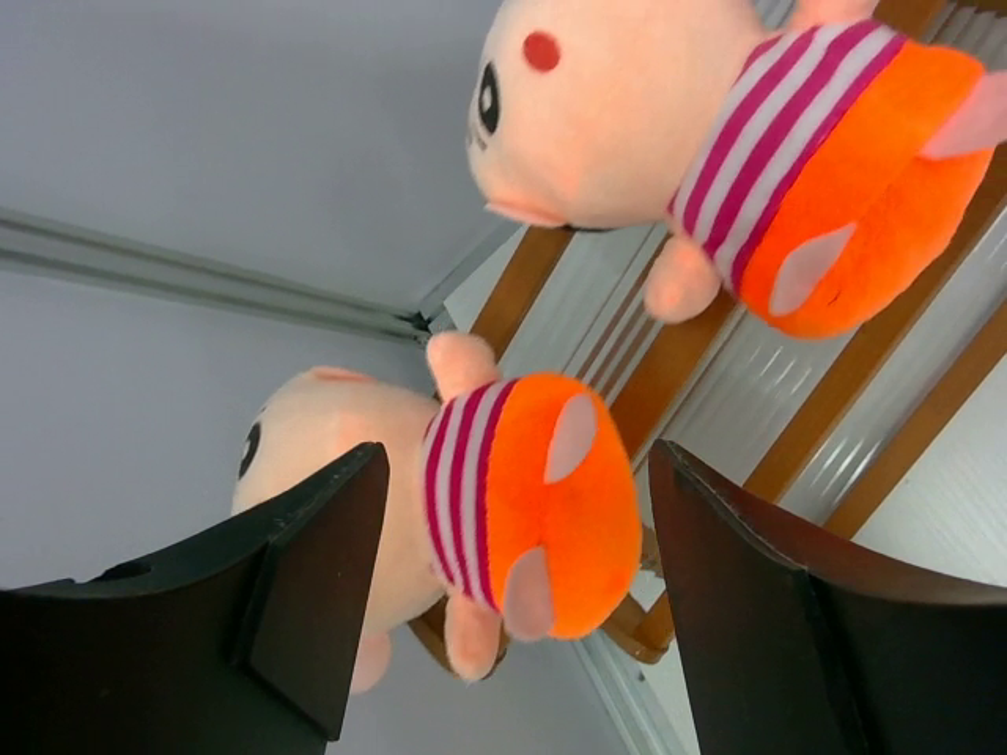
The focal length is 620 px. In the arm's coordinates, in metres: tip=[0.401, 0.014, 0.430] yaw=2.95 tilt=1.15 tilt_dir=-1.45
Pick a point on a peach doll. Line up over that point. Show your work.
Peach doll: pixel (535, 518)
Going straight down, the gripper lands at: (771, 474)
Gap right in the picture ≈ -0.023 m
Gap up in the picture ≈ -0.016 m
Picture right, in the arm's axes = (cos(yaw), sin(yaw)) = (cos(2.95), sin(2.95)) = (-0.982, 0.190)
Picture up, in the arm's axes = (-sin(yaw), cos(yaw)) = (-0.190, -0.982)
Move = gap right × picture right + gap up × picture up = -0.023 × (-0.982, 0.190) + (-0.016) × (-0.190, -0.982) = (0.026, 0.011) m
New position = tip + move = (0.401, 0.014) + (0.026, 0.011) = (0.427, 0.025) m
Length of the move = √(0.026² + 0.011²) = 0.028 m
Lined up already (within 0.02 m)? 0.028 ≥ 0.02, so no
